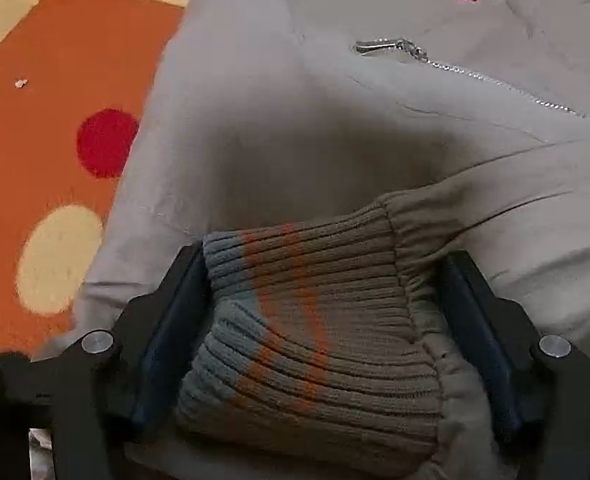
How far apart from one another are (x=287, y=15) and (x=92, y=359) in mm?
152

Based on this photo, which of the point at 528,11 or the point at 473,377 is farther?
the point at 528,11

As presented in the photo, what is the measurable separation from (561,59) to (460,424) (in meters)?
0.188

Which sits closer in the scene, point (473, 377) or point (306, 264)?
point (473, 377)

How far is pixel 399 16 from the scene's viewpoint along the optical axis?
0.185m

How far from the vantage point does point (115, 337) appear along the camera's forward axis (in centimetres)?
8.2

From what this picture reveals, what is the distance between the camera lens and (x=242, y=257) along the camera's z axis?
110 mm

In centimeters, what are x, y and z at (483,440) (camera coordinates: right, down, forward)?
(3.5, 4.0, 7.3)

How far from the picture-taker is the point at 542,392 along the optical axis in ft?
0.222

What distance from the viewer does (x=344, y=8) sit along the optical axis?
0.183 meters

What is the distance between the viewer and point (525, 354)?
0.249ft

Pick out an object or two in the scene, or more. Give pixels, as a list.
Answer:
- silver zipper (462, 74)
- beige zip jacket (399, 129)

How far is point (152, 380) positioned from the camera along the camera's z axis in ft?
0.264

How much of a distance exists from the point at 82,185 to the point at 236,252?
74mm

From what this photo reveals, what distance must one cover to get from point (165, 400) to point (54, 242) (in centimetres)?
7.9

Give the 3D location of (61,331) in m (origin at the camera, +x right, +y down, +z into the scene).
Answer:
(-0.071, 0.031, 0.120)

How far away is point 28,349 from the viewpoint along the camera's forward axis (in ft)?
0.379

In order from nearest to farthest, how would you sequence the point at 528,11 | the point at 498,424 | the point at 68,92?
the point at 498,424
the point at 68,92
the point at 528,11
